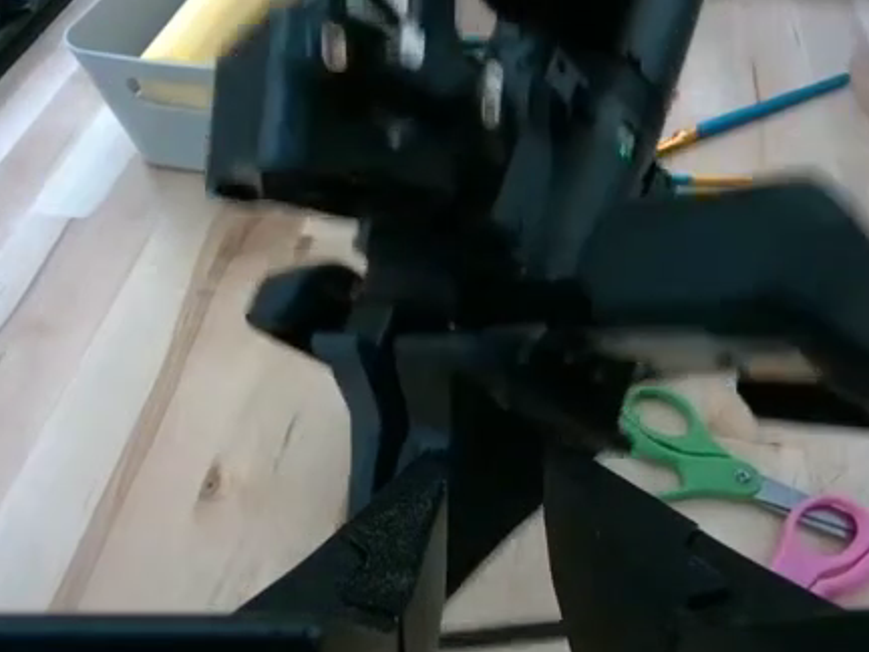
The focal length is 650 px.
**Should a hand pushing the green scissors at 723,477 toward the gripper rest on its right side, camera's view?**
yes

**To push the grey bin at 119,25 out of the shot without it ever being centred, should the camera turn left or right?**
right

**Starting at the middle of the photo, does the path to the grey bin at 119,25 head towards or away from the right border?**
away from

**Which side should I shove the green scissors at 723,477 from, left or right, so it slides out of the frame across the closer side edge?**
left

